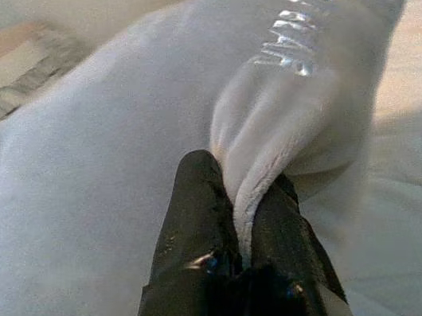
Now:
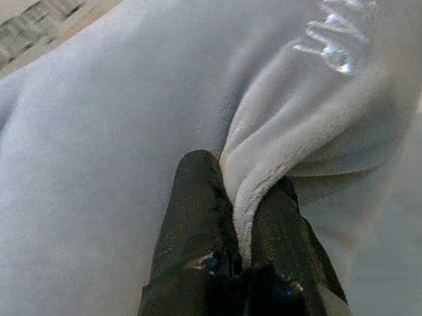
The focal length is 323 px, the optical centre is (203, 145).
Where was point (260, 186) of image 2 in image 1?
moved
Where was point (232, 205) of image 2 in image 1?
on the gripper
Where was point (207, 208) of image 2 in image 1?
on the gripper
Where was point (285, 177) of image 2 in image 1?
on the gripper
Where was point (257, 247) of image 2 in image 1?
on the gripper
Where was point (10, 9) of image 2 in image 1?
out of view
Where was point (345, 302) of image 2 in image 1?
on the gripper
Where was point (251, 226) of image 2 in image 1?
on the gripper
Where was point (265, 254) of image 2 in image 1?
on the gripper
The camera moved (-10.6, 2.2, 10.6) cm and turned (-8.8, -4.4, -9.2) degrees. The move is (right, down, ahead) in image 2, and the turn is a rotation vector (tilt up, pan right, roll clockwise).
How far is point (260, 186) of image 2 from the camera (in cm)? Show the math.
In image 1: it moved, so can't triangulate
Depth ≈ 7.2 cm
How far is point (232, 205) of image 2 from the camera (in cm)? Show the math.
In image 1: it moves with the camera, so can't triangulate
Depth ≈ 7.1 cm
